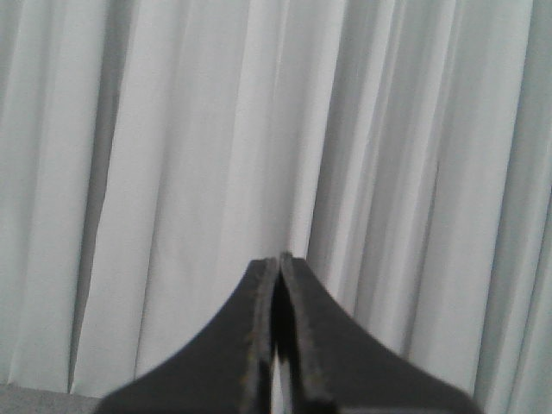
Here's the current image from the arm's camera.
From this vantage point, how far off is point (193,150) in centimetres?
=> 67.3
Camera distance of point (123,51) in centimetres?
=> 63.4
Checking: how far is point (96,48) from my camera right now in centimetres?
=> 62.0
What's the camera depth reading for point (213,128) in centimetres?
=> 67.0
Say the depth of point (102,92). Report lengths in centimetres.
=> 63.4
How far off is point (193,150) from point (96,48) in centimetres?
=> 20.1
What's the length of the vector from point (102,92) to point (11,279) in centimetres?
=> 30.3
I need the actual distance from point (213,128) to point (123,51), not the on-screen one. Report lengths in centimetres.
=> 17.1
